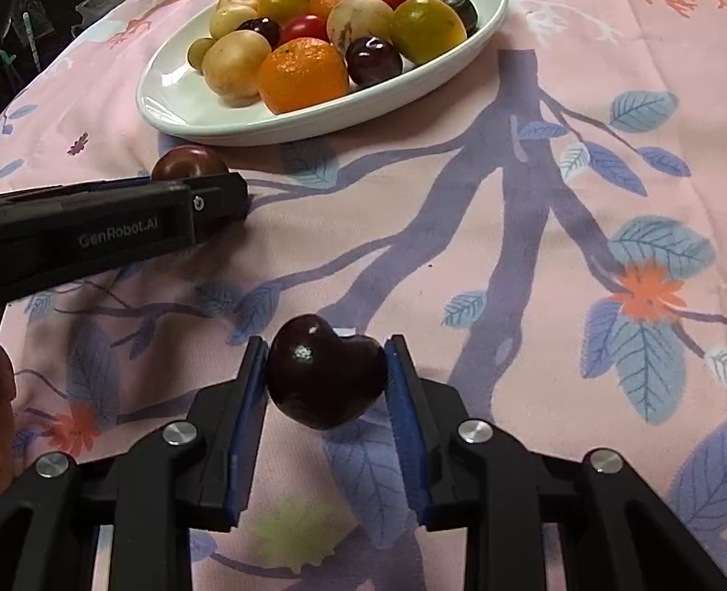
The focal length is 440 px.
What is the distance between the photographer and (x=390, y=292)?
16.0 centimetres

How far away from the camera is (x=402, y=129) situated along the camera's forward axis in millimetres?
202

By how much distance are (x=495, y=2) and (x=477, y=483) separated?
0.822 feet

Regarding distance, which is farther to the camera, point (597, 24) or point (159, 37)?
point (159, 37)

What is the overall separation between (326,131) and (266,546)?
0.569ft

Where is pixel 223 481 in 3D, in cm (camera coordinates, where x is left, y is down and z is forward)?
(2.4, 3.3, 7.0)

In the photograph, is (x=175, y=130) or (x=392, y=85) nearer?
(x=392, y=85)

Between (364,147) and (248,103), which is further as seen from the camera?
(248,103)

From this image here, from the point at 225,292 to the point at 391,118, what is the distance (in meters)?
0.117

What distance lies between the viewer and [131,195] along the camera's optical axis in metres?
0.106

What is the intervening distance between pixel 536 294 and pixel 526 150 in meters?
0.072

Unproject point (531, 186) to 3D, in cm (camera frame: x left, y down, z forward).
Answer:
(-6.9, -4.2, 16.7)

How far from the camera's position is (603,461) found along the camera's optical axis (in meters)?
0.070

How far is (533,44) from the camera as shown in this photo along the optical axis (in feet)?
0.717

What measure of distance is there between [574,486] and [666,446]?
0.192ft

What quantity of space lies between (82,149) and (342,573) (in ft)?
1.126

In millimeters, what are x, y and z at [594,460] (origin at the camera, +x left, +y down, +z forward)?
(-43, 32, 71)

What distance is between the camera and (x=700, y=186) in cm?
14.3

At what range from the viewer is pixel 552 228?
0.155m

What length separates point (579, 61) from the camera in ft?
0.662

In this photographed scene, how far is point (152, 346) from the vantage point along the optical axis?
169 millimetres

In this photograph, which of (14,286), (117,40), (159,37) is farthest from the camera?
(117,40)

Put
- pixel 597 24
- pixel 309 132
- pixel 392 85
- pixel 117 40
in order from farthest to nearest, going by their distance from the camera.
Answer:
pixel 117 40 > pixel 597 24 > pixel 309 132 > pixel 392 85
